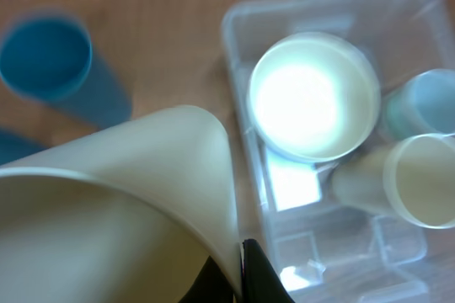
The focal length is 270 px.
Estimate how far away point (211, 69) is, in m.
0.451
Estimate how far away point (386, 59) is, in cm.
43.0
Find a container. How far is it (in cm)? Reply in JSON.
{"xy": [350, 256], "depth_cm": 41.6}
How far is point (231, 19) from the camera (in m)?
0.318
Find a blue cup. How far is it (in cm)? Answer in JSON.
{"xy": [52, 70], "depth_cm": 33.8}
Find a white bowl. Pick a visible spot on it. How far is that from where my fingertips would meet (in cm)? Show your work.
Where the fingertips would meet: at (237, 249), depth ≈ 9.5 cm
White bowl: at (313, 102), depth ≈ 42.1 cm
Ahead = object depth - fingertip depth = 42.1 - 9.5 = 32.6 cm
Right of the fingertips ≈ 11.2 cm
Down from the fingertips ≈ -11.1 cm
Straight-line distance = √(ahead² + right² + down²) = √(32.6² + 11.2² + (-11.1)²) = 36.2 cm
